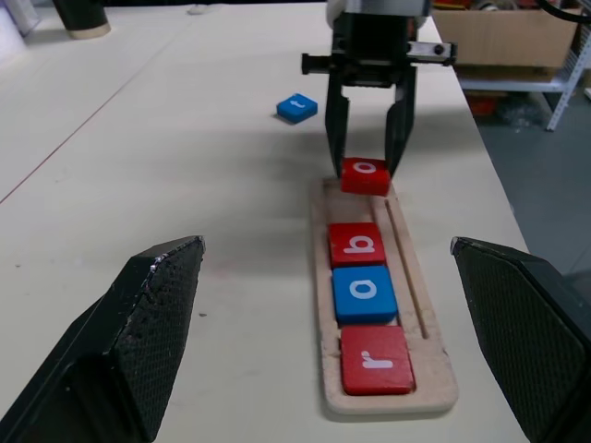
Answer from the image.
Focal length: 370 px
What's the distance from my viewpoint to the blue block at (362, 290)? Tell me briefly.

Around 19.6 cm.

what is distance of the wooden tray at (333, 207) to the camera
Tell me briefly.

It's roughly 25.5 cm from the lens.

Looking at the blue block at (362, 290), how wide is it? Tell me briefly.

I'd estimate 3.2 cm.

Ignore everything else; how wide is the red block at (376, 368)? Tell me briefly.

Something like 3.1 cm.

